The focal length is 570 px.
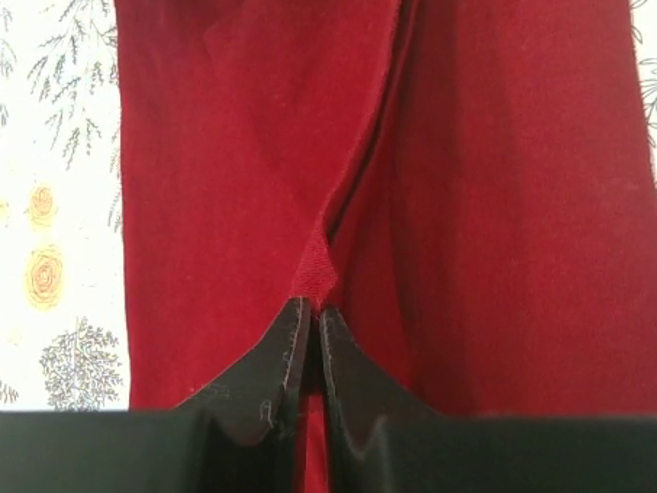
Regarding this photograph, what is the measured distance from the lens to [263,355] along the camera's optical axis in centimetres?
10.2

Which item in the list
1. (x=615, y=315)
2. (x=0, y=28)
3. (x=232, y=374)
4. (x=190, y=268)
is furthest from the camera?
(x=0, y=28)

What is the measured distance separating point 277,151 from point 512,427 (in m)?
0.208

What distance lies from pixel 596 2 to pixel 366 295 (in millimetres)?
124

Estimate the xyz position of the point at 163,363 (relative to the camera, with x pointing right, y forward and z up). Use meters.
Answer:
(-0.077, 0.262, -0.054)

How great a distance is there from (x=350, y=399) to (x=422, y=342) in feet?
0.407

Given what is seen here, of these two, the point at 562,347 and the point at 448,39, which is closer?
the point at 562,347

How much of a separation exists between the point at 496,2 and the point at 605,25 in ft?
0.120

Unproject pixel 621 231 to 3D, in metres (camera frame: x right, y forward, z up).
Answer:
(0.093, 0.181, 0.005)

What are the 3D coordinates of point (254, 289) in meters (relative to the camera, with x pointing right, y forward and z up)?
(-0.032, 0.242, -0.018)

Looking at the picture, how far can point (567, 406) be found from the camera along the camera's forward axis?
0.183 metres

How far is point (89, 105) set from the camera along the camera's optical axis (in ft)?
1.004

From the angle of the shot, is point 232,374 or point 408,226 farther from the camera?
point 408,226

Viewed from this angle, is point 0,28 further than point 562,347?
Yes

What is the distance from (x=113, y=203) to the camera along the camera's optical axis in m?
0.293

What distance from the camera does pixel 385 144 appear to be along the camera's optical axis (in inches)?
8.28

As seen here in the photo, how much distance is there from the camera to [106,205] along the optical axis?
0.296 m

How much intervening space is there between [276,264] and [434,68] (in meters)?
0.099

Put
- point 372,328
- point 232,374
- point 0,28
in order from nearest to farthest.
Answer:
point 232,374 < point 372,328 < point 0,28

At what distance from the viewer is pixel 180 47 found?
0.263 m

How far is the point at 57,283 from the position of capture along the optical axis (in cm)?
31.0

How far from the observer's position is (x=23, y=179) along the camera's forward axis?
328mm

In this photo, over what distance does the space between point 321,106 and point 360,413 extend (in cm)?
16.9
